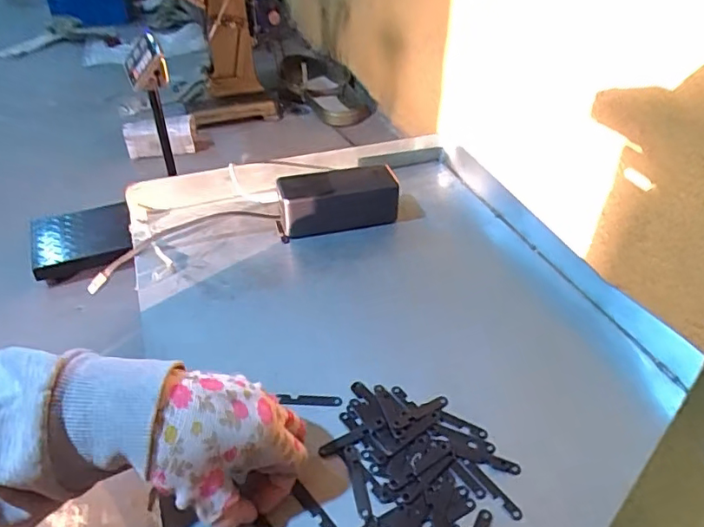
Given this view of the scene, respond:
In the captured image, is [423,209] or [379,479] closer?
[379,479]

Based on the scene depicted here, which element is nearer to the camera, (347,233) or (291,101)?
(347,233)

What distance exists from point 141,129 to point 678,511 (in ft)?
7.868

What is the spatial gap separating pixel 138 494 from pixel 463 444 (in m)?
0.474

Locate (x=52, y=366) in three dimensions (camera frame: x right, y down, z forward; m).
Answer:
(-0.162, 0.055, 0.299)

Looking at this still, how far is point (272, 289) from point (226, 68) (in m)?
2.114

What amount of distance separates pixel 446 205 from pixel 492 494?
1.166 feet

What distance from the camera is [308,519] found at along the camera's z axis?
352 mm

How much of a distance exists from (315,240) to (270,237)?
0.050 m

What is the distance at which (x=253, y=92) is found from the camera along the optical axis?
8.419 ft

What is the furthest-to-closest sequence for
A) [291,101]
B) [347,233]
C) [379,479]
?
[291,101], [347,233], [379,479]

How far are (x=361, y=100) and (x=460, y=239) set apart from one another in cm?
217.5

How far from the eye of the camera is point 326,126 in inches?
104.29

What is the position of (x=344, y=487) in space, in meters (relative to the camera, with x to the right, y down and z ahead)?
(-0.005, 0.150, 0.371)

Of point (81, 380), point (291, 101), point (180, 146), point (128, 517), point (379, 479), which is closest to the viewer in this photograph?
point (81, 380)

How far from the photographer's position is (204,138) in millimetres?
2356

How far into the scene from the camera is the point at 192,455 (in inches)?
11.95

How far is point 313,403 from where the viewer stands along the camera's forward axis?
0.427 metres

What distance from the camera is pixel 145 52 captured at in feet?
5.140

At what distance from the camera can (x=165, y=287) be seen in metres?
0.533

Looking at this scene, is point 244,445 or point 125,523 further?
point 125,523

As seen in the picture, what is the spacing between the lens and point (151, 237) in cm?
59.0

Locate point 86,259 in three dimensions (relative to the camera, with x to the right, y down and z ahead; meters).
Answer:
(-0.826, -0.012, 1.726)
